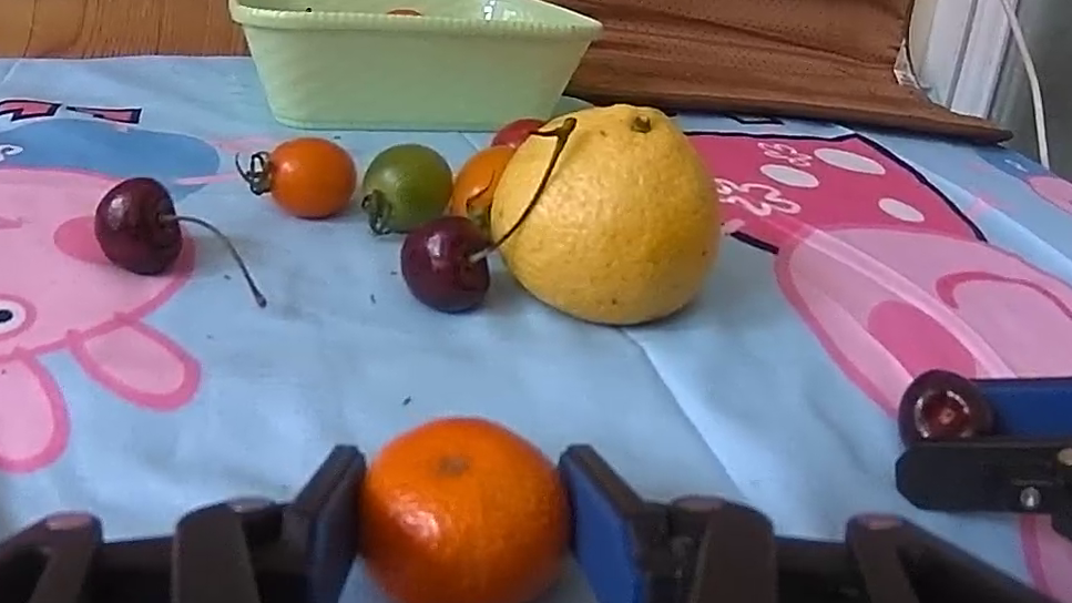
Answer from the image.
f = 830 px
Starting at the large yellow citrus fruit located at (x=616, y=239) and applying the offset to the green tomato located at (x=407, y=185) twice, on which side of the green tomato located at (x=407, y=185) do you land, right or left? left
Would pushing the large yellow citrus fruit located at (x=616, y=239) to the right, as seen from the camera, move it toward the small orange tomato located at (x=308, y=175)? no
